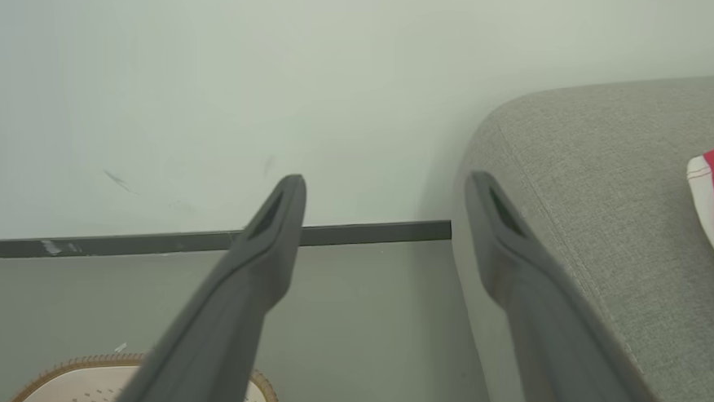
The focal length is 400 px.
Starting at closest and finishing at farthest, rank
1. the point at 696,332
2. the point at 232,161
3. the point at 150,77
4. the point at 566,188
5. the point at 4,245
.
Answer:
the point at 696,332
the point at 566,188
the point at 150,77
the point at 232,161
the point at 4,245

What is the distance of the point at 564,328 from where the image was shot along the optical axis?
66 millimetres

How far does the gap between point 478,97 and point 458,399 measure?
0.393 metres

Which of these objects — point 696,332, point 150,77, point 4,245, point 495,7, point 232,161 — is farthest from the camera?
point 4,245

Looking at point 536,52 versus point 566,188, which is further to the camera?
point 536,52

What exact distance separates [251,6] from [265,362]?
472 mm

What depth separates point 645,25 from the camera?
18.13 inches

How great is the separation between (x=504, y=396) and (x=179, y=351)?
34.9 centimetres

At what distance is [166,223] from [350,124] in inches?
15.10

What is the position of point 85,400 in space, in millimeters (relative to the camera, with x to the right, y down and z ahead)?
(-302, 223, 460)

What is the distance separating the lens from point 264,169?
632mm

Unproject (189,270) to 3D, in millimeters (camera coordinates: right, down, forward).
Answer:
(-292, 120, 718)

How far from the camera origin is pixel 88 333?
638 mm

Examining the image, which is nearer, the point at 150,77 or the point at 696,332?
the point at 696,332

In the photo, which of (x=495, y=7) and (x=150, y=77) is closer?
(x=495, y=7)

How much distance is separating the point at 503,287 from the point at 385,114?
497 millimetres

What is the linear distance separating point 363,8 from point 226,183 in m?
0.351

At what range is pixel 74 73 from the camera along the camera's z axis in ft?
1.750

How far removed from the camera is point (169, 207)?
0.690 meters

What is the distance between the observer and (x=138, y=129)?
589mm

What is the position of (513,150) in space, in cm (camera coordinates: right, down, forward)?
(14.8, -4.8, 37.3)

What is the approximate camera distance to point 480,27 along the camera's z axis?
18.64 inches

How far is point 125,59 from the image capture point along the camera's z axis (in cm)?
51.8
